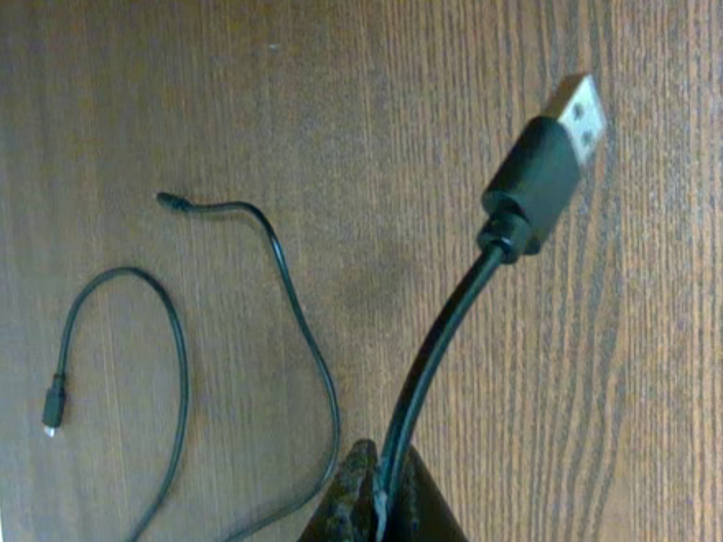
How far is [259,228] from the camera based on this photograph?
0.839ft

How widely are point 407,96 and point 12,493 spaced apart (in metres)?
0.385

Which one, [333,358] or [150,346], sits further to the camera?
[150,346]

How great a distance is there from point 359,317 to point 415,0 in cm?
13.0

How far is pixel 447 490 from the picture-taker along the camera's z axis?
0.707ft

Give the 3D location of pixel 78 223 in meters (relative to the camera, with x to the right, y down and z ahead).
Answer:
(-0.168, -0.028, 0.325)

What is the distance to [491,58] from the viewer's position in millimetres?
195

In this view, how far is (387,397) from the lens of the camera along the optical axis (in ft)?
0.744

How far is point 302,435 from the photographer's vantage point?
251 mm

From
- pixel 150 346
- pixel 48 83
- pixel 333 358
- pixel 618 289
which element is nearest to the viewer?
pixel 618 289

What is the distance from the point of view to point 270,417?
0.852ft

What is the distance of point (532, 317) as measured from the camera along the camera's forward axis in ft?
0.636

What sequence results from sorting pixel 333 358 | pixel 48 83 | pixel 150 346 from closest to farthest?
pixel 333 358 → pixel 150 346 → pixel 48 83

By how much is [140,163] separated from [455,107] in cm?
18.0

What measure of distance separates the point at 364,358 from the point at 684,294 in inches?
4.92

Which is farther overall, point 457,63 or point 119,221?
point 119,221

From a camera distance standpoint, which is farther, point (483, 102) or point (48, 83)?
point (48, 83)

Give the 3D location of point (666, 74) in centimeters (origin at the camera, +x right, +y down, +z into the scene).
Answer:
(9.9, -6.3, 16.7)

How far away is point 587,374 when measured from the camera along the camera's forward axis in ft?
0.608

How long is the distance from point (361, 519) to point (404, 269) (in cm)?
15.8

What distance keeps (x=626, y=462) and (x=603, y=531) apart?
1.10 inches

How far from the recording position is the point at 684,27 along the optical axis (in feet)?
0.537

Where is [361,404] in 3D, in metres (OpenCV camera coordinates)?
(0.000, 0.058, 0.234)
